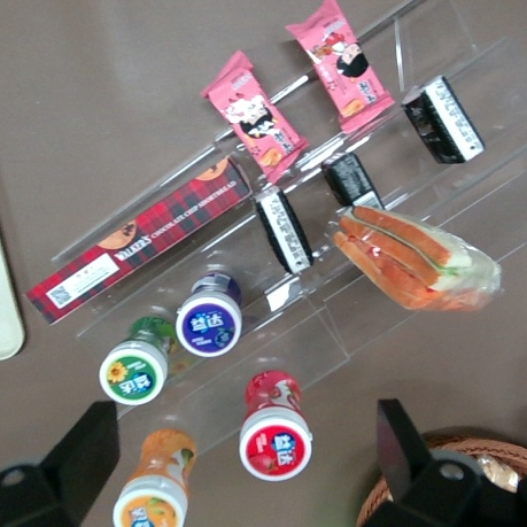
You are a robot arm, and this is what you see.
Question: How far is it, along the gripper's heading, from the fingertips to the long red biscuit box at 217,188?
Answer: 26.5 cm

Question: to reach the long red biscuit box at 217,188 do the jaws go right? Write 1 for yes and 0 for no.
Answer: 0

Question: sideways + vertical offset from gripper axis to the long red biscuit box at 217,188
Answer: 4.9 cm left, 7.8 cm up

